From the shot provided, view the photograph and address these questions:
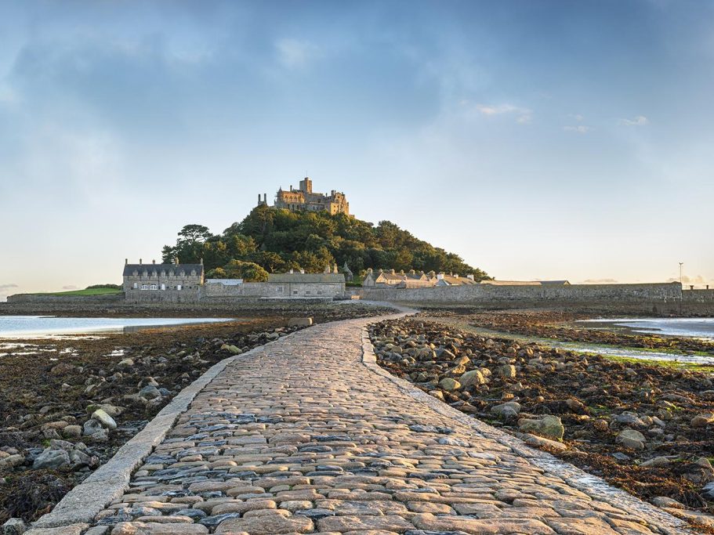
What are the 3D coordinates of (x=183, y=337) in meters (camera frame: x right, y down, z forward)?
(-7.19, 2.94, 22.09)

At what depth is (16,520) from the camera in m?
3.92

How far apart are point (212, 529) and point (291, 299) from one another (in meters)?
68.9

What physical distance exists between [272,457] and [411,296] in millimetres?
61809

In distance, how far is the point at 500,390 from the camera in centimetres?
954

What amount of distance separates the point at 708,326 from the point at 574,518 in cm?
3456

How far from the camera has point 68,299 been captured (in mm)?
76411

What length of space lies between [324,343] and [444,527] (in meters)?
12.4

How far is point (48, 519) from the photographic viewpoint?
11.8 ft

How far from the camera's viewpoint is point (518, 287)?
5742 cm

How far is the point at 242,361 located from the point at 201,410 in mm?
5155

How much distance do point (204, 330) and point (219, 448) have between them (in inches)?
903

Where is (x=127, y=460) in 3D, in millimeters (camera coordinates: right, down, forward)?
(-2121, 1782, 4913)

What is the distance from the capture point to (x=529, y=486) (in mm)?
4335

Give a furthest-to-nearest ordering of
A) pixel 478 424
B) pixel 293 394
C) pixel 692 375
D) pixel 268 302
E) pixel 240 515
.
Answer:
pixel 268 302 → pixel 692 375 → pixel 293 394 → pixel 478 424 → pixel 240 515

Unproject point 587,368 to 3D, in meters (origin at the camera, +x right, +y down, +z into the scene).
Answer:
(5.24, 2.31, 12.24)

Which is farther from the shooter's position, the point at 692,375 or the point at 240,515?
the point at 692,375

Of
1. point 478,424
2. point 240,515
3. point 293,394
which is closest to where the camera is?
point 240,515

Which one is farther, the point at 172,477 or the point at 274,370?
the point at 274,370

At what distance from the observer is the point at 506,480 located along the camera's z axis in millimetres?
4470

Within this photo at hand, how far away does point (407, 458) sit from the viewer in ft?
16.3

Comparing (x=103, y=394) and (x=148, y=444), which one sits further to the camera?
(x=103, y=394)

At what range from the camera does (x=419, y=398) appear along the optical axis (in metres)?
8.23
